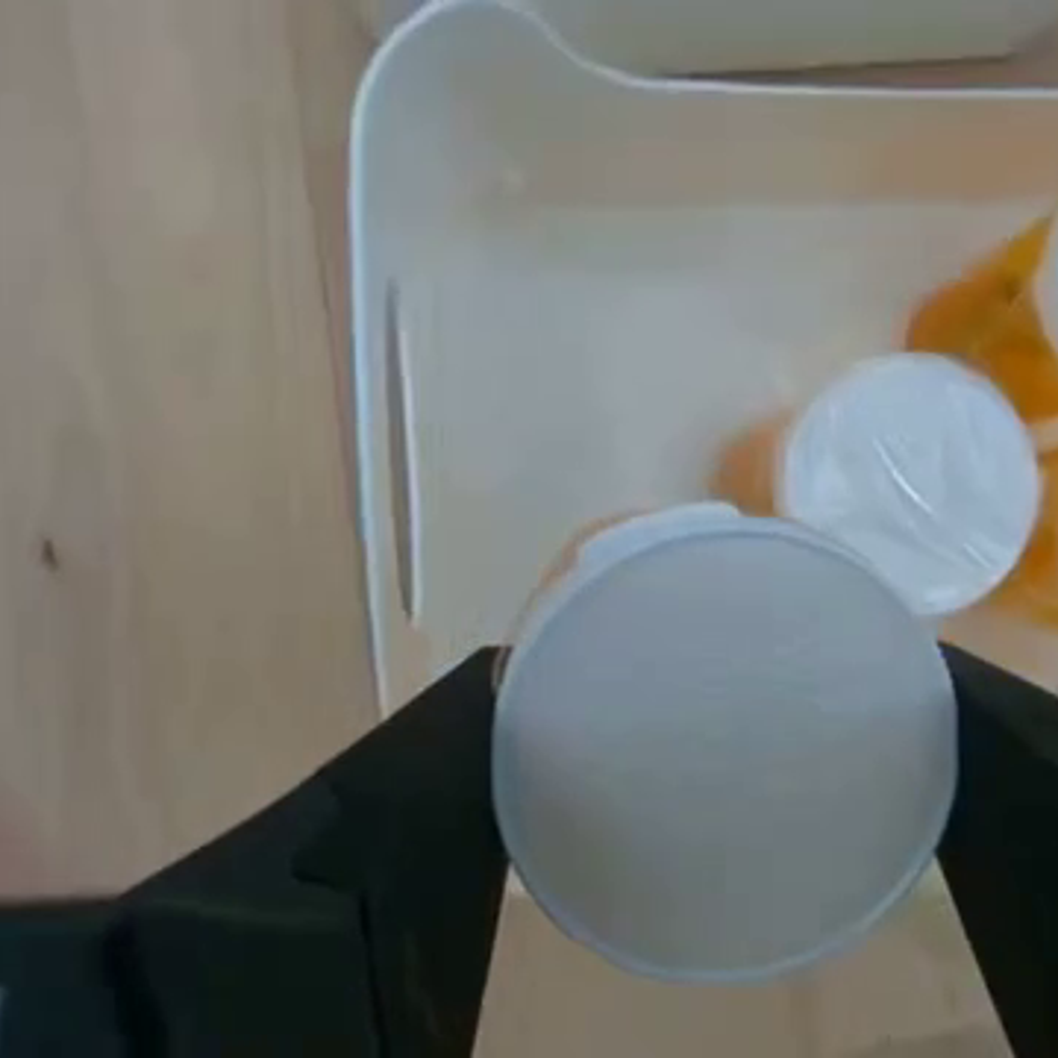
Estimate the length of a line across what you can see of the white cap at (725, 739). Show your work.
Physical span ≈ 4.4 cm
Opposite edges: (725, 509), (725, 980)
Span in the image = 980 - 509 = 471 px
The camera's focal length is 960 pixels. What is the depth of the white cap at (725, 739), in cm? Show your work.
Distance from the camera = focal length × physical span / span in the image = 960 × 4.4 / 471 = 9.0 cm
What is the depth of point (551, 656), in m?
0.088
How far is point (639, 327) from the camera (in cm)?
22.5
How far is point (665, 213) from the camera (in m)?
0.226
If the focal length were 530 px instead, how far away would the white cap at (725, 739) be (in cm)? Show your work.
Distance from the camera = focal length × physical span / span in the image = 530 × 4.4 / 471 = 5.0 cm
